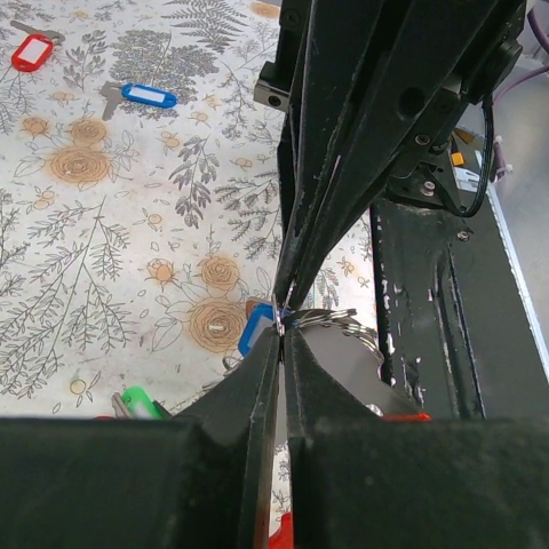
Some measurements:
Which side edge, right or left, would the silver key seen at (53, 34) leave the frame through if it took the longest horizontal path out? right
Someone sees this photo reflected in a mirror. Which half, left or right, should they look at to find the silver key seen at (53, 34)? right
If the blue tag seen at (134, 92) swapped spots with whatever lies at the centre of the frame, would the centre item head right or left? left
